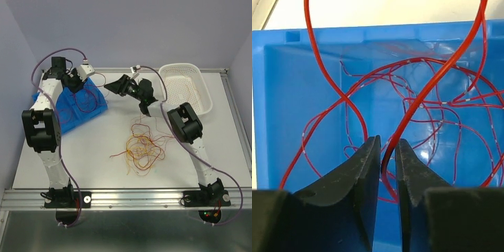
[request] Which way should I jog the tool to line it up with the blue bin near (x=285, y=115), left or right?
[reply] Left
[request] What forward distance along the approach axis separates the fingertips from the blue bin near (x=285, y=115) in m?
[reply] 0.054 m
